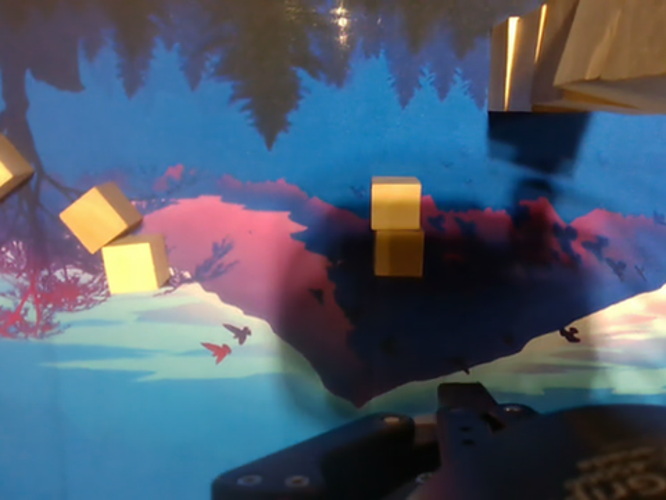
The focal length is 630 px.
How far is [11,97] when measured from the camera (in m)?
0.399

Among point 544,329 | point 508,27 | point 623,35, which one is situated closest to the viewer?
point 623,35

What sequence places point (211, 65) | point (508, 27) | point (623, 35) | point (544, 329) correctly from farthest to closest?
1. point (544, 329)
2. point (211, 65)
3. point (508, 27)
4. point (623, 35)

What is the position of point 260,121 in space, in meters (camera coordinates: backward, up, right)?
(-0.400, 0.081, -0.046)

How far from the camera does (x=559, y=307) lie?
42.6 cm

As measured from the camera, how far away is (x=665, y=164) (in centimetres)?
40.2

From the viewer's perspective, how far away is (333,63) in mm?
391

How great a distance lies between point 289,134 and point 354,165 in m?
0.046

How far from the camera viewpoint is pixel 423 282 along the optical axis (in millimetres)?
423

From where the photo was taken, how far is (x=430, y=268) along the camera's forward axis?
42.0cm

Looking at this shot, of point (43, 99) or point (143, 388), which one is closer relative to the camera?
point (43, 99)

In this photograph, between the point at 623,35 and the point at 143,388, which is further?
the point at 143,388

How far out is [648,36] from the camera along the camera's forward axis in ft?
0.575

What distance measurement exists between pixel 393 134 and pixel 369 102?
0.082 ft

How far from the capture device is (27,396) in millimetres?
446

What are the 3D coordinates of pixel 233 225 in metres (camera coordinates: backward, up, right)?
(-0.416, 0.016, -0.065)

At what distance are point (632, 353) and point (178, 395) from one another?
0.319 meters

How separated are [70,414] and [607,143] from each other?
40.8cm

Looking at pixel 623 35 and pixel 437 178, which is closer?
pixel 623 35

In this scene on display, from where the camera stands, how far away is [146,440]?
45.3 cm

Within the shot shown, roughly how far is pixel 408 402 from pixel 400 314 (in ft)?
0.215

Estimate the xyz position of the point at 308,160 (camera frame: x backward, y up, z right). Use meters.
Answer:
(-0.405, 0.058, -0.016)
